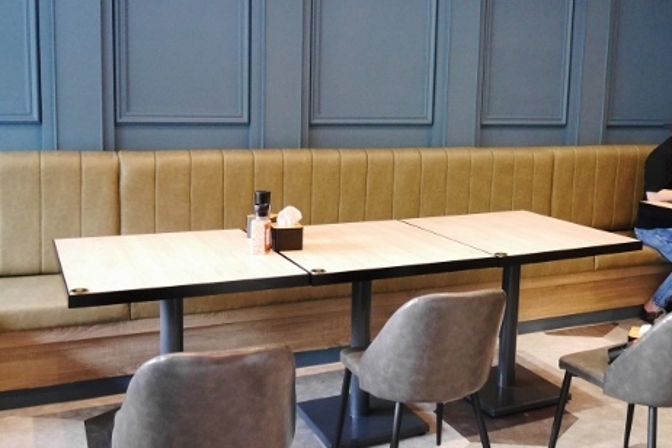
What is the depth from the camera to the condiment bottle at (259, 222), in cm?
276.1
